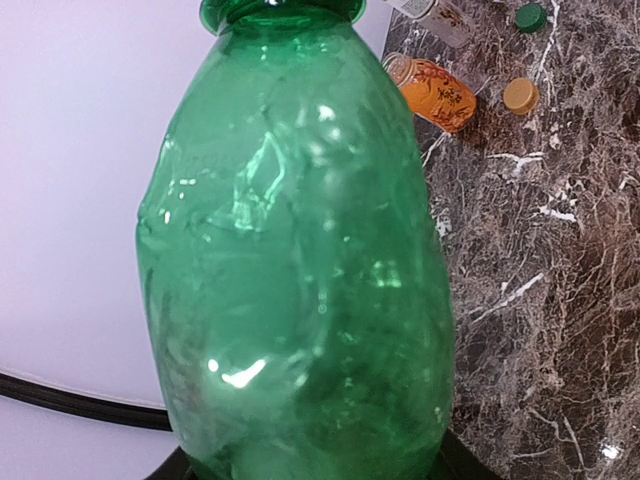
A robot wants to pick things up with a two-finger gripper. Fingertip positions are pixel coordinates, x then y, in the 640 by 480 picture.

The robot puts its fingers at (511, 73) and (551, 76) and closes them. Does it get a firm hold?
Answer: No

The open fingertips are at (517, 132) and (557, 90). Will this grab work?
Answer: No

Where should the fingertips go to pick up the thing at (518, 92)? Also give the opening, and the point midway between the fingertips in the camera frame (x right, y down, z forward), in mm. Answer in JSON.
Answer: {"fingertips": [[504, 117], [541, 76]], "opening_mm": 62, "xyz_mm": [220, -149, 288]}

